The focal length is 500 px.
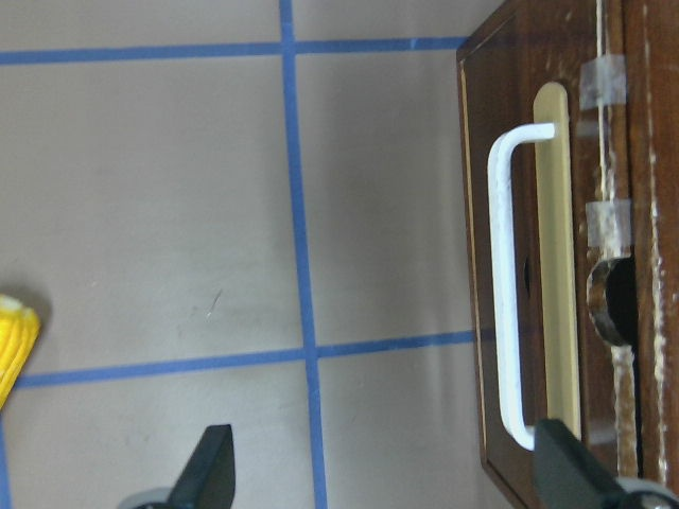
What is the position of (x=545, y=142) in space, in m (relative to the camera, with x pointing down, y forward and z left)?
(-0.061, 0.270, -0.108)

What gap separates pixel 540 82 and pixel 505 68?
50 millimetres

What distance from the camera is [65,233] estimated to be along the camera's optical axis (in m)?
0.39

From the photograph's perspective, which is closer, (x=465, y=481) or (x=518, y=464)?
(x=518, y=464)

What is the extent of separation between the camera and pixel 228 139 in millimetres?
394

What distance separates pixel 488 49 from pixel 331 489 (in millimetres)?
372

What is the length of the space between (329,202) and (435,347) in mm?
154

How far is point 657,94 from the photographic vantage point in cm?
21.3

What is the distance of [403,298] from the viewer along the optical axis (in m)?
0.42

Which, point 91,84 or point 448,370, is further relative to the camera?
point 448,370

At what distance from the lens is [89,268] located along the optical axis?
39.2 cm

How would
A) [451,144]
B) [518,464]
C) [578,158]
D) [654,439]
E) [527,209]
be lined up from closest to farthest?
[654,439], [578,158], [527,209], [518,464], [451,144]

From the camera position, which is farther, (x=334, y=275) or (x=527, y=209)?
(x=334, y=275)

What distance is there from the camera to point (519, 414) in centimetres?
29.2

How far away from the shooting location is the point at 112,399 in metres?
0.40

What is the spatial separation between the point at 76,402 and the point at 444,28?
0.42 meters

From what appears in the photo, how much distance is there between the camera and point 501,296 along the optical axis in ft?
0.93

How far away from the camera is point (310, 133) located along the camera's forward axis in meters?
0.40

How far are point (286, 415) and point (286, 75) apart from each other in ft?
0.91

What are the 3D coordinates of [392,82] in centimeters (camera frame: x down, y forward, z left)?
(-13.9, 40.2, -3.5)

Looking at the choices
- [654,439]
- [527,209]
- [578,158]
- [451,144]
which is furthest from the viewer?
[451,144]

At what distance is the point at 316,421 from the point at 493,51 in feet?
1.04

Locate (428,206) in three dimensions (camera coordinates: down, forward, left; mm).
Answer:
(-40, 416, -67)
